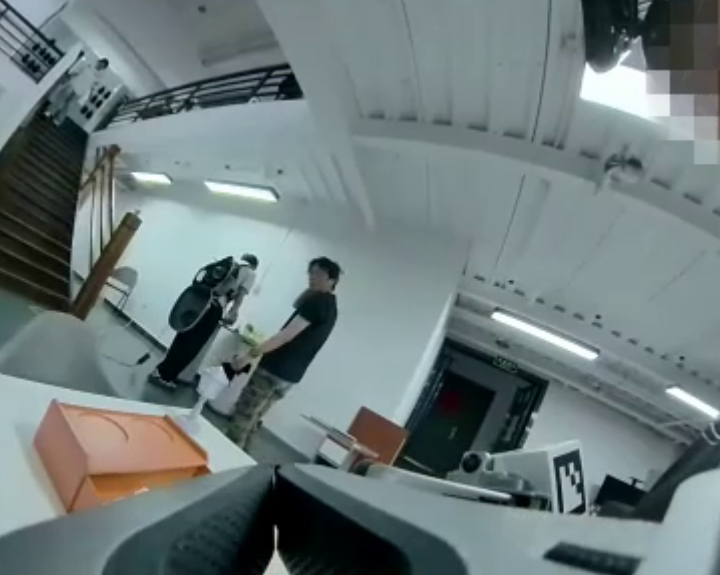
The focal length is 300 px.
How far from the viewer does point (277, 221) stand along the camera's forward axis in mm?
3625

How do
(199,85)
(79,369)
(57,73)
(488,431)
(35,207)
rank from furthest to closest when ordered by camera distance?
1. (488,431)
2. (199,85)
3. (35,207)
4. (57,73)
5. (79,369)

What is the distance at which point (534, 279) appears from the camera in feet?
10.28

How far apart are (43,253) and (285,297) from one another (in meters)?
2.71

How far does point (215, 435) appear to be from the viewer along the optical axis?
70.6cm

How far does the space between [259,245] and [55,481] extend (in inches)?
138.16

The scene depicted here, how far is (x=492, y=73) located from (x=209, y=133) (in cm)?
264.0

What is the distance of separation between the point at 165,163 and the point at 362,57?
12.060ft

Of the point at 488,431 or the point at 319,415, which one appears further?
the point at 488,431

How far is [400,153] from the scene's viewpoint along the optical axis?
96.45 inches

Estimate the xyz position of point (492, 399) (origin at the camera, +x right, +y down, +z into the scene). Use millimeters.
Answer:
(2226, 1757, 4825)

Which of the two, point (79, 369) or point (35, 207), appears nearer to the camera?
point (79, 369)

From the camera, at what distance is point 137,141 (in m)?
3.26

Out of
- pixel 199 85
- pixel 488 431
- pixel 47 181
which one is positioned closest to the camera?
pixel 47 181

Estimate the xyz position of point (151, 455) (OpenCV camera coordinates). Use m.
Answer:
(-0.284, 0.243, 0.318)

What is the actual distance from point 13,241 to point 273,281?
2.84 m

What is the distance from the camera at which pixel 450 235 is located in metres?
3.17

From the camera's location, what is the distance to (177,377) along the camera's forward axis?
2.19m

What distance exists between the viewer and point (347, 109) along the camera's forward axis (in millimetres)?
2042

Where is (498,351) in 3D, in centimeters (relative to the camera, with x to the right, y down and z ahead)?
(198.4, 86.2, 429.5)

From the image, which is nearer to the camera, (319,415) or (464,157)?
(464,157)

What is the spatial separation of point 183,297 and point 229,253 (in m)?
1.37

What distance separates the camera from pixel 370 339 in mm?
2845
